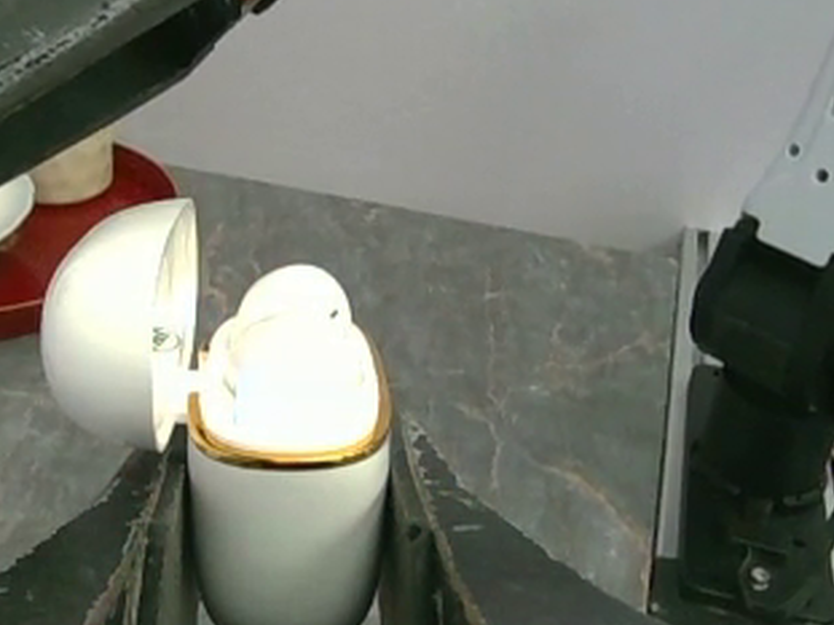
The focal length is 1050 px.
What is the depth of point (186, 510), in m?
0.118
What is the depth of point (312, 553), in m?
0.110
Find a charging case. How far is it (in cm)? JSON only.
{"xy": [282, 409], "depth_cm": 11.0}
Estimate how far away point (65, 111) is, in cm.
21.5
